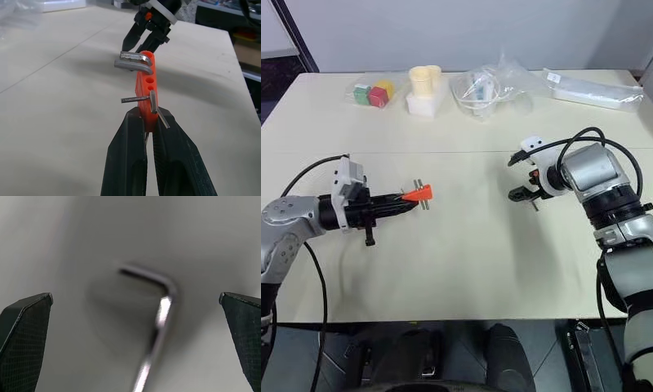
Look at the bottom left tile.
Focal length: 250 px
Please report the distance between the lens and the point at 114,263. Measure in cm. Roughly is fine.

Approximately 11 centimetres.

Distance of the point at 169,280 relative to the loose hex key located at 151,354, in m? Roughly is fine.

Best guess: 0.03 metres.

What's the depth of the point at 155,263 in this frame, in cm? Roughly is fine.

Around 11 centimetres.

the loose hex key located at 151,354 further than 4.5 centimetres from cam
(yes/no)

Yes.

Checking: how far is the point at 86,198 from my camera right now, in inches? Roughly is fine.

4 inches, roughly.

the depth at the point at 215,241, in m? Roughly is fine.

Looks like 0.11 metres.

